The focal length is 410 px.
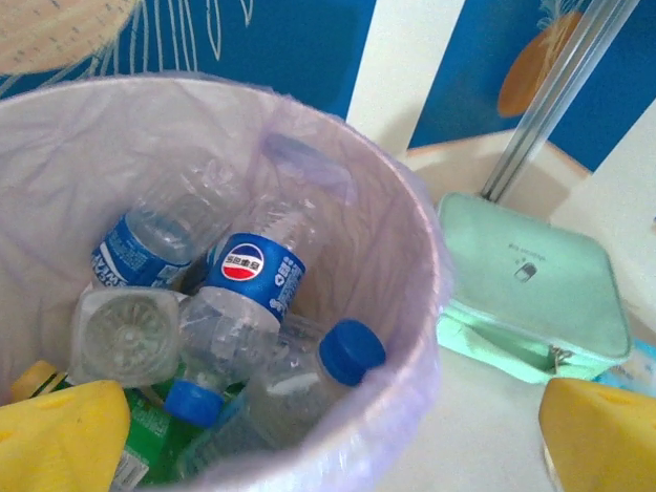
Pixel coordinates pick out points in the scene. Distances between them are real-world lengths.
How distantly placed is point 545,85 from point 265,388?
0.676 m

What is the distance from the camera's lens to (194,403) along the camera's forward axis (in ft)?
0.740

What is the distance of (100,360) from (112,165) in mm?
142

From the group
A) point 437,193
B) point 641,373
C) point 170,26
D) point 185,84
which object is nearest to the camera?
point 185,84

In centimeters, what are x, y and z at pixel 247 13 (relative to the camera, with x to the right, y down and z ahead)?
(-6.9, -19.9, 35.0)

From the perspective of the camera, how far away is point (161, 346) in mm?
247

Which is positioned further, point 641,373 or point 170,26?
point 641,373

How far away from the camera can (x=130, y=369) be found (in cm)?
23.8

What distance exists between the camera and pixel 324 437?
5.36 inches

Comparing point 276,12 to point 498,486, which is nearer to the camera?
point 276,12

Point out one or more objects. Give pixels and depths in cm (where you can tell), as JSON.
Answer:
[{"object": "blue cap", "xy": [352, 351], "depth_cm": 20.1}, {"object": "mint green zip pouch", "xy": [530, 274], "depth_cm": 53.6}, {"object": "translucent pink bag liner", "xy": [85, 154], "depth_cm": 28.0}, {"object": "green-labelled bottle", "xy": [148, 443]}, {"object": "square clear bottle seen base-on", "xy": [124, 333]}]

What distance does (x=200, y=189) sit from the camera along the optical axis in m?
0.343

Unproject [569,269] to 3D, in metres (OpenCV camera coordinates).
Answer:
(0.326, 0.031, 0.554)

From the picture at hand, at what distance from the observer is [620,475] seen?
0.228 feet

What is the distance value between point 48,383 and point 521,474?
0.457 metres

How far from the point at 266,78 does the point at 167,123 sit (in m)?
0.140

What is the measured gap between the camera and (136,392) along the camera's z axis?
9.81 inches

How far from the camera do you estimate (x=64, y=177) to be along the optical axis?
0.908 feet
